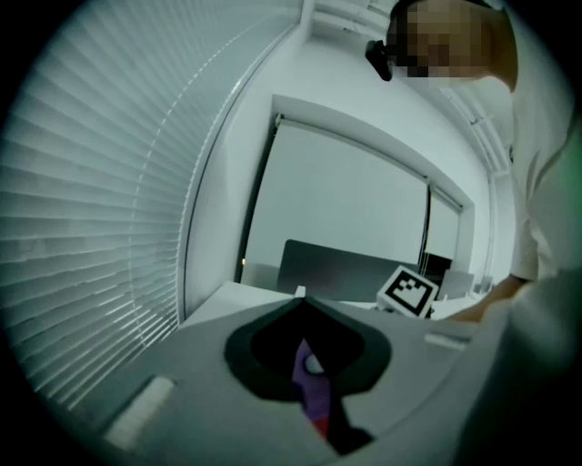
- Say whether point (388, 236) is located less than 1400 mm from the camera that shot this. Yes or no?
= Yes.
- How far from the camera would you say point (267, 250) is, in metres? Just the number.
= 0.803
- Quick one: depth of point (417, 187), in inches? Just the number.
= 37.9
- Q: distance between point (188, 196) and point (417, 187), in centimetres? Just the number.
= 156.1
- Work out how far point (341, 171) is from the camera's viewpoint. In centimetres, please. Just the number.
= 86.4
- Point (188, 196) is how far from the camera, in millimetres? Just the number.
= 311
